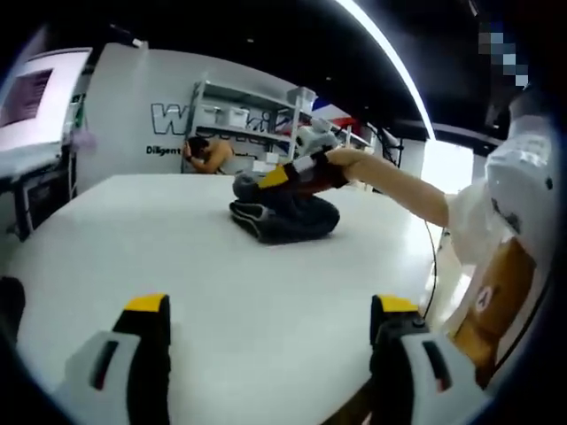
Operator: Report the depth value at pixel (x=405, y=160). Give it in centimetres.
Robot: 511.5 cm.
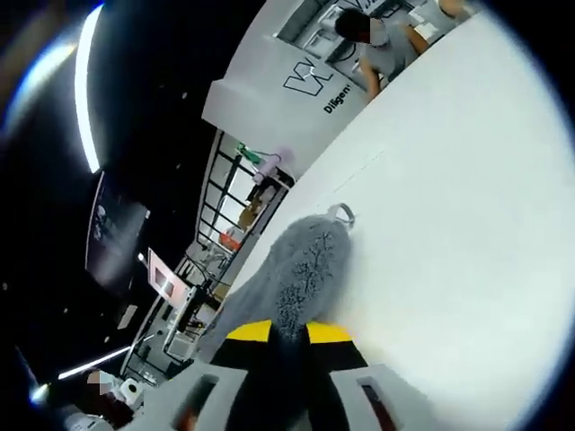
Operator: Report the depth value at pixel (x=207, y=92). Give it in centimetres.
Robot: 211.1 cm.
